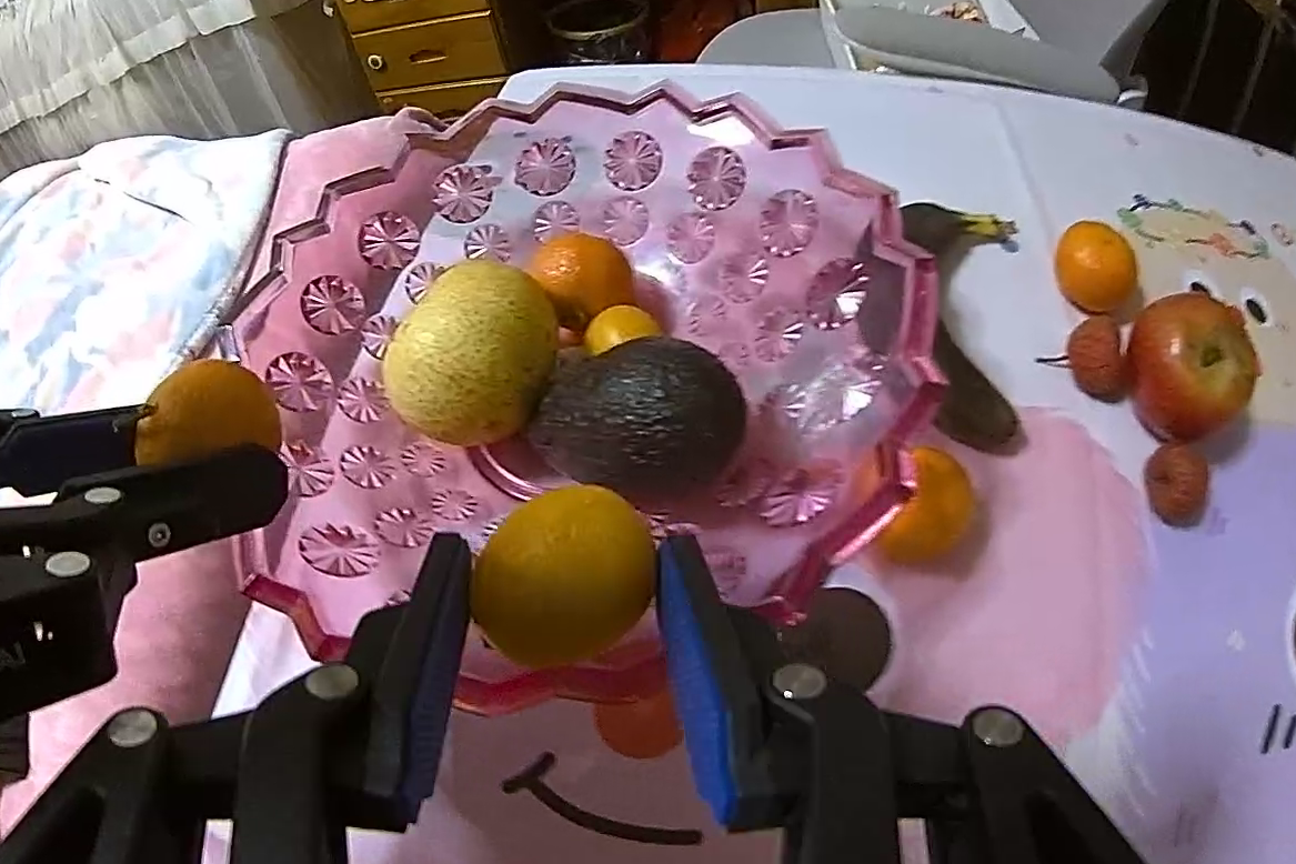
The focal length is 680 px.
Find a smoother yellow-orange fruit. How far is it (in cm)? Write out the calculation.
Pixel: (564, 575)
Endpoints: (496, 650), (632, 507)
Span in pixels = √((632 - 496)² + (650 - 507)²) = 197 px
Physical span ≈ 3.6 cm
Distance from the camera = focal length × physical span / span in pixels = 680 × 3.6 / 197 = 12.4 cm
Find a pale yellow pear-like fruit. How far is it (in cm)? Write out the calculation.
Pixel: (470, 352)
Endpoints: (427, 437), (519, 269)
Span in pixels = √((519 - 427)² + (437 - 269)²) = 192 px
Physical span ≈ 7.2 cm
Distance from the camera = focal length × physical span / span in pixels = 680 × 7.2 / 192 = 25.5 cm
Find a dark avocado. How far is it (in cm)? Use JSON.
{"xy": [640, 423], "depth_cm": 21.5}
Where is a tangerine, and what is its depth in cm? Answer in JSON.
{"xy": [582, 273], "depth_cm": 27.8}
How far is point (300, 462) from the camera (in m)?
0.252
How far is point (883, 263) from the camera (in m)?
0.222
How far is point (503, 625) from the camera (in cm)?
11.5
